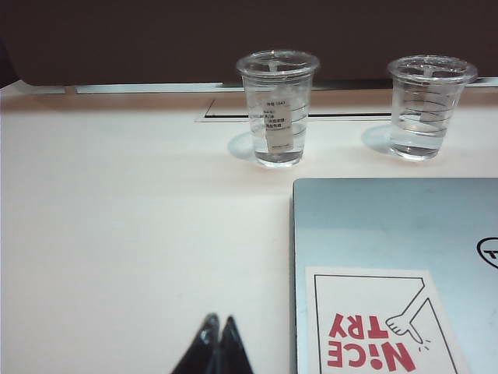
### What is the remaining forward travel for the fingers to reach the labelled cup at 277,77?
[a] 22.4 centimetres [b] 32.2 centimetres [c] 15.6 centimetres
b

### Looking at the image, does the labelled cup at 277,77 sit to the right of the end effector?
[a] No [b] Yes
b

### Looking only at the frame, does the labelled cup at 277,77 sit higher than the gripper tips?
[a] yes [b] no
a

